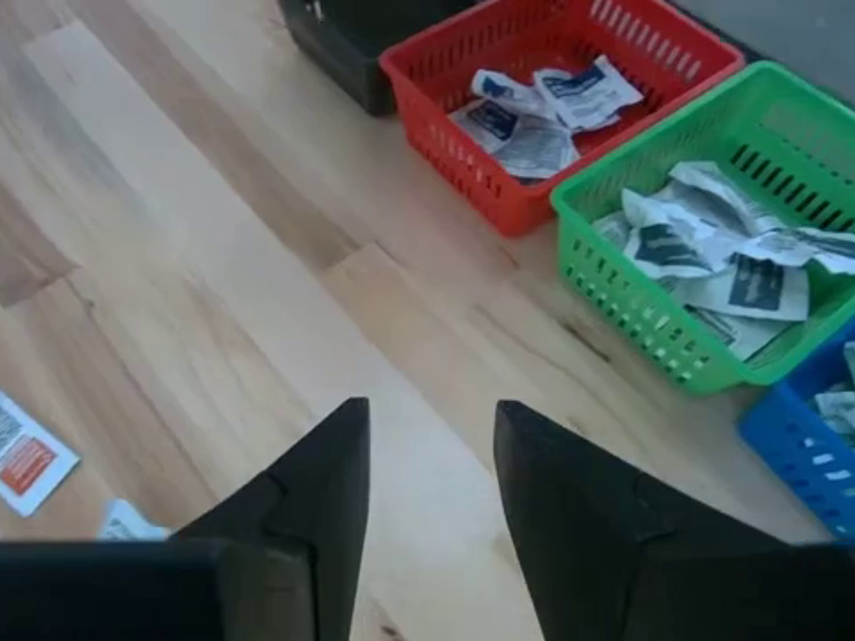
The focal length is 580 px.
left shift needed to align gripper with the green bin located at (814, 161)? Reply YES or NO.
NO

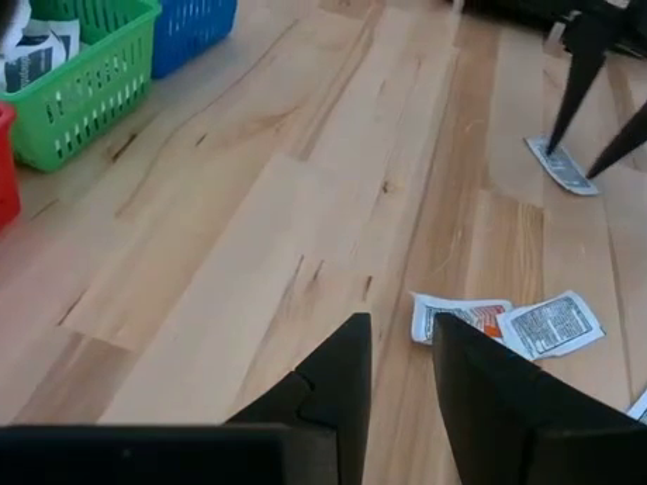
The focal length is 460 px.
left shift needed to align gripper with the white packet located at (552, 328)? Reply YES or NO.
NO

